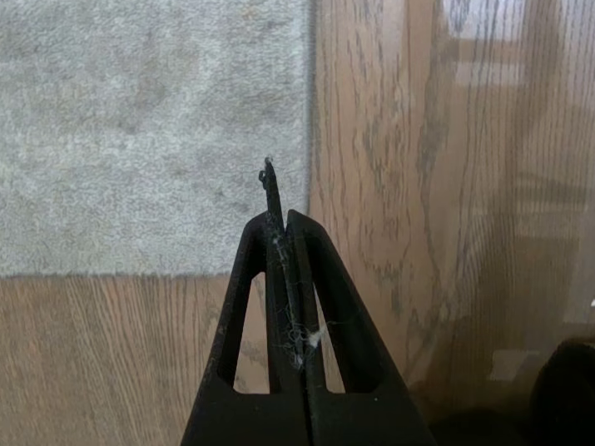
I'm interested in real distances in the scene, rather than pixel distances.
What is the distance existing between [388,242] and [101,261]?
0.264 m

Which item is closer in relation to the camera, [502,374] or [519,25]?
[519,25]

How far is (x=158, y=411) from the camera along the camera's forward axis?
567mm

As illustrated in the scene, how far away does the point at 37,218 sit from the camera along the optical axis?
18.25 inches

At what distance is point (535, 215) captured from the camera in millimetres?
513

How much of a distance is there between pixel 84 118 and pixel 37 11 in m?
0.087

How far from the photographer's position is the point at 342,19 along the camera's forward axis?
1.437ft

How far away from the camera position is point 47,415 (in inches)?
22.07

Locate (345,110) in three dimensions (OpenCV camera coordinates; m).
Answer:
(0.038, -0.094, 0.464)

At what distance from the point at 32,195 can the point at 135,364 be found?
203mm

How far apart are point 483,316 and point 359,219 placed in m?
0.165

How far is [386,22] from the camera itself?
441mm

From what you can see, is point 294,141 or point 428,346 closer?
point 294,141

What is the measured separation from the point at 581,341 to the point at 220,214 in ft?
1.274

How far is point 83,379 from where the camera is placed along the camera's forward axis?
545 millimetres

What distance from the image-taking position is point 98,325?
20.55 inches

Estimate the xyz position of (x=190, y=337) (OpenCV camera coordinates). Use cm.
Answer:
(-11.0, 11.6, 53.4)

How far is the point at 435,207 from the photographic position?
0.503m

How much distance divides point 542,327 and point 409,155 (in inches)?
9.13

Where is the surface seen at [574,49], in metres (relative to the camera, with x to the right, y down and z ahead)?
(0.218, -0.137, 0.461)
